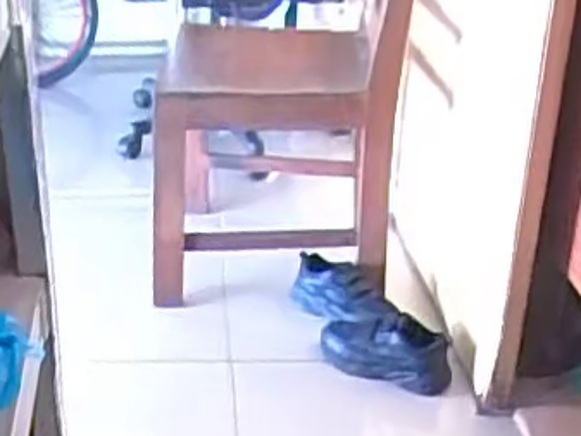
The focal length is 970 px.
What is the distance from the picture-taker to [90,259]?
1779 mm

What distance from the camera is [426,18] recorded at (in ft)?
6.310

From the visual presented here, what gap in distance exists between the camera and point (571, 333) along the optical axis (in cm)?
176.3

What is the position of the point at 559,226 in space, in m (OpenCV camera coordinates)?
(0.425, 0.015, 1.663)

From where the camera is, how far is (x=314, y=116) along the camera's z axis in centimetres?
184.4

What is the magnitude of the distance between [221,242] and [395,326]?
0.349 meters

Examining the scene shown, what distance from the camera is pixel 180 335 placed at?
1.847 metres

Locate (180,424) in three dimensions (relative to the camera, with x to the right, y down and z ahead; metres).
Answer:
(-0.211, 0.395, 1.843)

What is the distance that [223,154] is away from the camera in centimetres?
210.9

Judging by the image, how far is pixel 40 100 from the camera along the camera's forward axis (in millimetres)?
2749

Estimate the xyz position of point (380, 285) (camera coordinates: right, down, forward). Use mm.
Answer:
(158, 123, 1817)

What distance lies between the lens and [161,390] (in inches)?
69.93

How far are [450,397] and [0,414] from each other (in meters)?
0.935

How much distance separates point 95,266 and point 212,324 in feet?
0.944

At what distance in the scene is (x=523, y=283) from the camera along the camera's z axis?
65.38 inches
